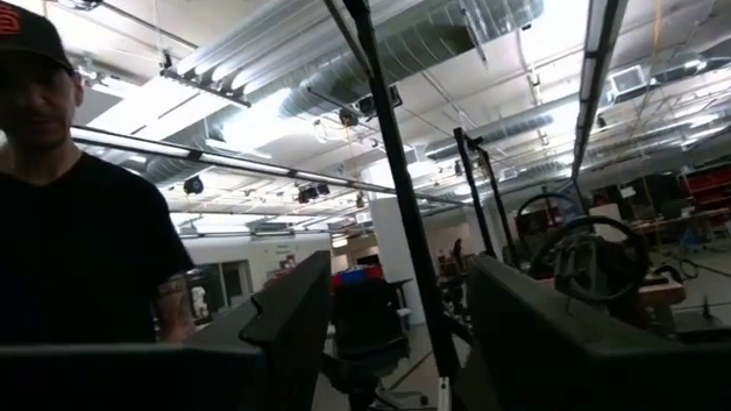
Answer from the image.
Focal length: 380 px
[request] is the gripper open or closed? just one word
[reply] open
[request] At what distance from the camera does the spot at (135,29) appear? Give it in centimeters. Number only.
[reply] 263
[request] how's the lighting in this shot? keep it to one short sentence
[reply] the ceiling lights are bright and blown out while the foreground is very dark.
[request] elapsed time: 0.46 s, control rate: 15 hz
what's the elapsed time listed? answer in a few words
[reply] 0.46 s
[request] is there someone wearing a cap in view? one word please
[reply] yes
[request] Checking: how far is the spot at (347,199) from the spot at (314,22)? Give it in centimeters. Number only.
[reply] 352
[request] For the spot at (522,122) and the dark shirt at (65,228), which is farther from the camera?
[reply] spot at (522,122)
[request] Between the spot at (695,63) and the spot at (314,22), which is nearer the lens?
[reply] spot at (314,22)
